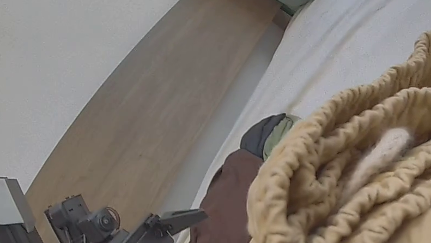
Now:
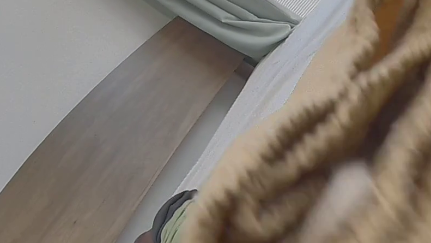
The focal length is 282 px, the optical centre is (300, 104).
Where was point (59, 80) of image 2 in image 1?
[111, 26]
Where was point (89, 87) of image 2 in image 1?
[141, 32]
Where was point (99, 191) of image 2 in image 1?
[161, 127]
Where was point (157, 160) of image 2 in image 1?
[210, 98]
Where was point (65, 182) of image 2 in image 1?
[129, 120]
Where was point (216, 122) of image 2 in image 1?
[259, 64]
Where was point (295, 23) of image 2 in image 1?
out of view
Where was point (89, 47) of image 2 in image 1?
out of view
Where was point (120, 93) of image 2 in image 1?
[172, 37]
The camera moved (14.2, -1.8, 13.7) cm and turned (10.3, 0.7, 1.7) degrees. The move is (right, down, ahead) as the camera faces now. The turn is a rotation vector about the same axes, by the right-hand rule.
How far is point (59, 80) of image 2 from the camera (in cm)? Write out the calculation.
Match in image 1: (111, 26)
Lens distortion: too large to triangulate
Depth ≈ 86.7 cm
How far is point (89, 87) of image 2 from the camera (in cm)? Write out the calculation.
Match in image 1: (141, 32)
Lens distortion: too large to triangulate
Depth ≈ 92.8 cm
